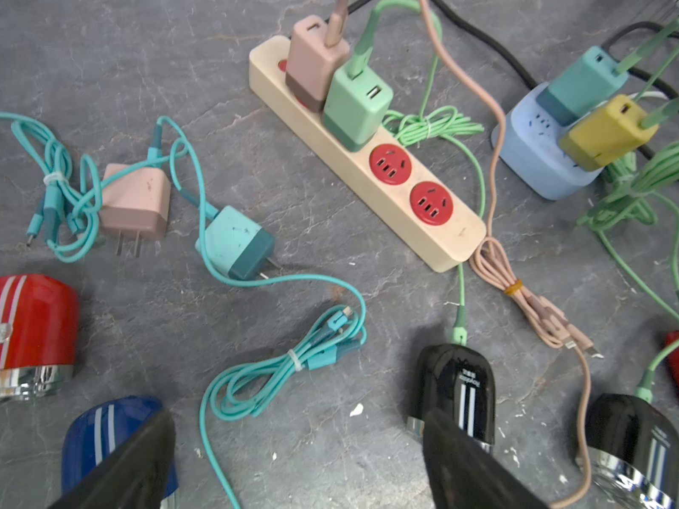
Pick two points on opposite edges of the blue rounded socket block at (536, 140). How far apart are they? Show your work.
Real size ≈ 9.5 cm
Edge pixels: (515, 106), (570, 194)
Size in pixels = √((570 - 515)² + (194 - 106)²) = 104 px
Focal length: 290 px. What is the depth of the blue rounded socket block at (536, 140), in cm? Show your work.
Depth = focal length × real size / size in pixels = 290 × 9.5 / 104 = 26.5 cm
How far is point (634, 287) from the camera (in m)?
0.277
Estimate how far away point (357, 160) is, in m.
0.235
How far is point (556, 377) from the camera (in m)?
0.239
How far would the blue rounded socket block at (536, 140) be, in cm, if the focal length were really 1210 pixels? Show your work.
Depth = focal length × real size / size in pixels = 1210 × 9.5 / 104 = 110.5 cm
